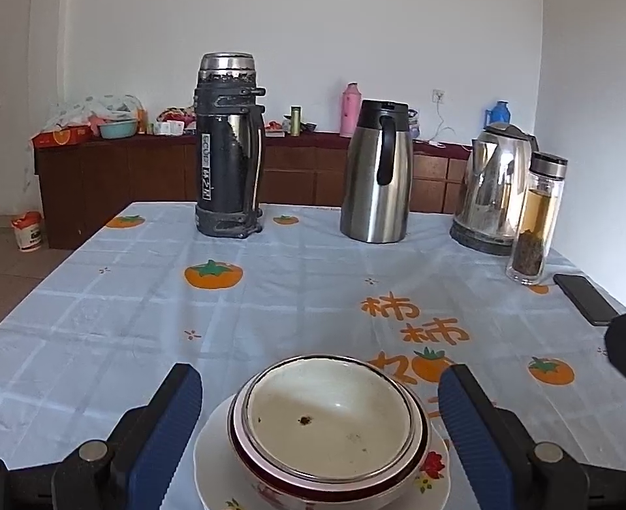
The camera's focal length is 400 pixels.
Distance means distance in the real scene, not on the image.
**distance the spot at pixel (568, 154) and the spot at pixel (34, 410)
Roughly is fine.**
9 ft or so.

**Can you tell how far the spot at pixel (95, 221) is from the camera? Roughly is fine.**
It's roughly 8 ft from the lens.

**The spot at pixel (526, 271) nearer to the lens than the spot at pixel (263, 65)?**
yes

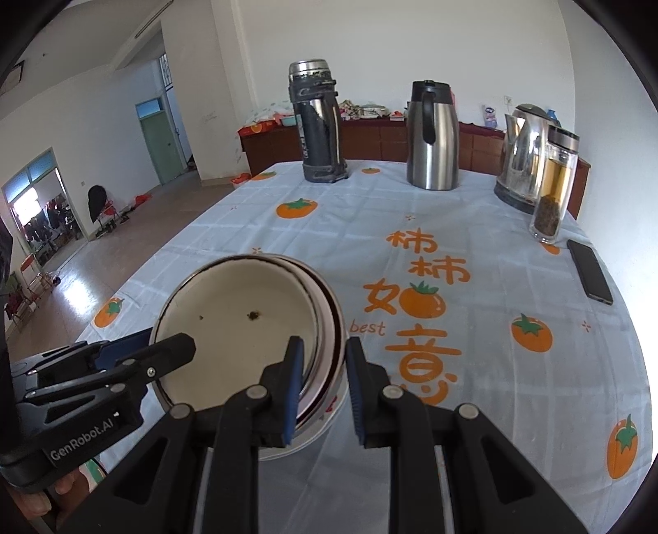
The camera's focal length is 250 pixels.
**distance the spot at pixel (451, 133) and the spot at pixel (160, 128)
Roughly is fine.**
21 ft or so.

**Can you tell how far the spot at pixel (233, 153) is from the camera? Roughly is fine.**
It's roughly 10 ft from the lens.

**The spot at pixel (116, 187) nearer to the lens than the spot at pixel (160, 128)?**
yes

